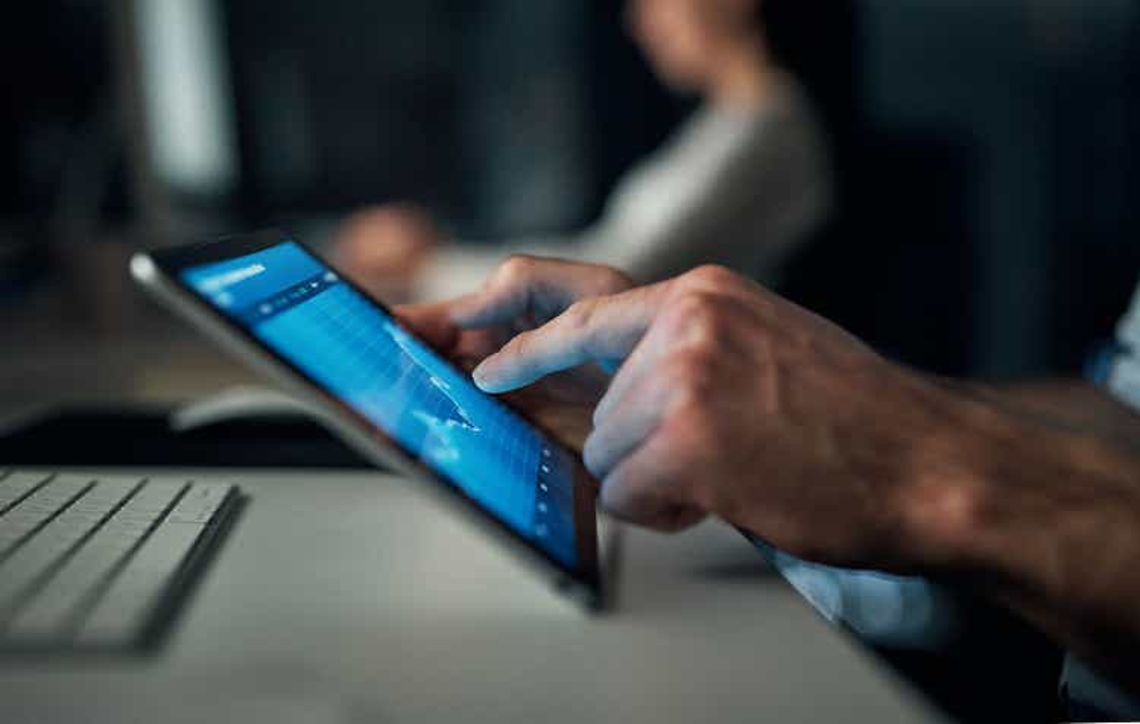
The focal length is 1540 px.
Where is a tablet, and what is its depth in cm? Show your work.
Position in the image: (386, 391)
Opposite edges: (167, 250), (596, 546)
Span in pixels = sqrt((596 - 167)**2 + (546 - 250)**2) = 521 px
Actual span ~ 19.0 cm
Depth = focal length * actual span / span in pixels = 1540 * 19.0 / 521 = 56.2 cm
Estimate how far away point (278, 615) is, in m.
0.539
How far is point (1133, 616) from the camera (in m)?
0.558
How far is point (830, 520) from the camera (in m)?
0.561
